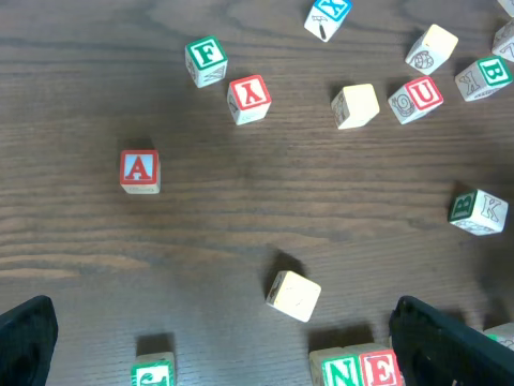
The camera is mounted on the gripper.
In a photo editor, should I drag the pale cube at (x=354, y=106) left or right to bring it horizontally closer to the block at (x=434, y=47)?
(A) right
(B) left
(A)

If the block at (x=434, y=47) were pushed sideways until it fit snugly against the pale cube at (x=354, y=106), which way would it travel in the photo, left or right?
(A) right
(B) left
(B)

